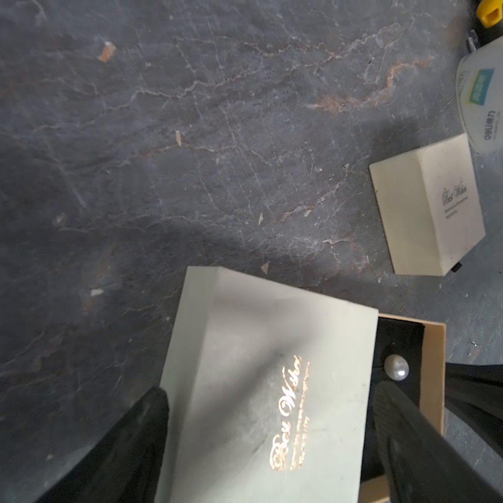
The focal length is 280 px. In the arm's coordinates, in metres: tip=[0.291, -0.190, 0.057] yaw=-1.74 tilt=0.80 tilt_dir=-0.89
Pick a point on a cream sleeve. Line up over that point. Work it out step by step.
Cream sleeve: pixel (257, 348)
Spot straight below the gripper: (256, 394)
Error right in the picture ≈ 0.000 m
Error up in the picture ≈ 0.015 m
Picture right, in the arm's axes = (cos(yaw), sin(yaw)) = (cos(-1.74), sin(-1.74)) = (-0.168, -0.986)
Picture up, in the arm's axes = (-sin(yaw), cos(yaw)) = (0.986, -0.168)
Move = error right * picture right + error up * picture up = 0.000 * (-0.168, -0.986) + 0.015 * (0.986, -0.168) = (0.015, -0.003) m
Target = tip + move = (0.291, -0.190) + (0.015, -0.003) = (0.306, -0.193) m
Length of the move = sqrt(0.015^2 + (-0.003)^2) = 0.015 m
Lined up to begin with (within 0.02 m)? 0.015 < 0.02, so yes
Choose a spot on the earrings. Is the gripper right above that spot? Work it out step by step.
Earrings: pixel (397, 367)
Spot straight below the gripper: (256, 394)
Error right in the picture ≈ 0.103 m
Error up in the picture ≈ -0.011 m, ignoring height (the point only appears above the landing spot because of the viewpoint)
Picture right, in the arm's axes = (cos(yaw), sin(yaw)) = (cos(-1.74), sin(-1.74)) = (-0.168, -0.986)
Picture up, in the arm's axes = (-sin(yaw), cos(yaw)) = (0.986, -0.168)
Move = error right * picture right + error up * picture up = 0.103 * (-0.168, -0.986) + (-0.011) * (0.986, -0.168) = (-0.028, -0.100) m
Target = tip + move = (0.291, -0.190) + (-0.028, -0.100) = (0.263, -0.290) m
Length of the move = sqrt((-0.028)^2 + (-0.100)^2) = 0.104 m
Lined up (within 0.02 m)? 0.104 >= 0.02, so no
